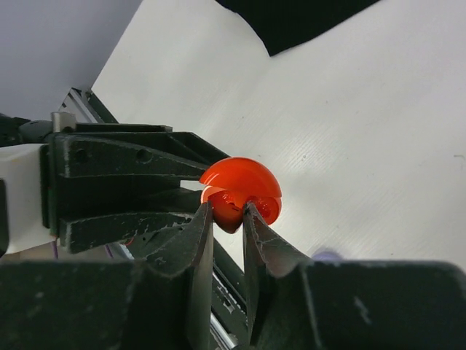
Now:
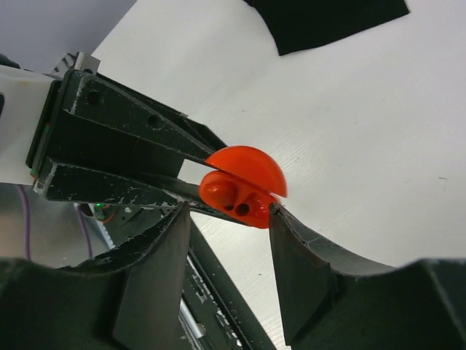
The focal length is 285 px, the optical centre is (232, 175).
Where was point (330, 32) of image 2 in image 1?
[318, 24]
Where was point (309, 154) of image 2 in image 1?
[315, 150]
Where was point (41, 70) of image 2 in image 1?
[49, 108]
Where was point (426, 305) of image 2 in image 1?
on the gripper
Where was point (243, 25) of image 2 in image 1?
[230, 32]
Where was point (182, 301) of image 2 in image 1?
[211, 313]
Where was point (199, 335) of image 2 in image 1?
[232, 345]
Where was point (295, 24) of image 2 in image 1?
[281, 22]
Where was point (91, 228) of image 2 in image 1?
[116, 253]
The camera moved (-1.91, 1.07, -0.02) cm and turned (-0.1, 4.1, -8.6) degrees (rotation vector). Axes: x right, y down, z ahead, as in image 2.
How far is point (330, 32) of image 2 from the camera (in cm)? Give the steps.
In image 1: (318, 24)
Lens distortion: small
Without the rotation = (318, 24) rotated by (0.1, -4.1, 8.6) degrees = (317, 39)
Shift in x = 317 - 330 = -13 px
Pixels from centre = 317 - 232 = 85 px
Depth = (focal length * move right - pixels from centre * move ahead) / shift = (285 * (-1.91) - 85 * (-0.02)) / (-13) = (-544.35 - (-1.7)) / (-13) = -542.65 / (-13) = 41.7 cm
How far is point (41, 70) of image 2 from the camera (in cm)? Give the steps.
In image 1: (49, 108)
Lens distortion: small
Without the rotation = (49, 108) rotated by (0.1, -4.1, 8.6) degrees = (32, 75)
Shift in x = 32 - 41 = -9 px, too small to triangulate
Estimated depth ≈ 62.6 cm
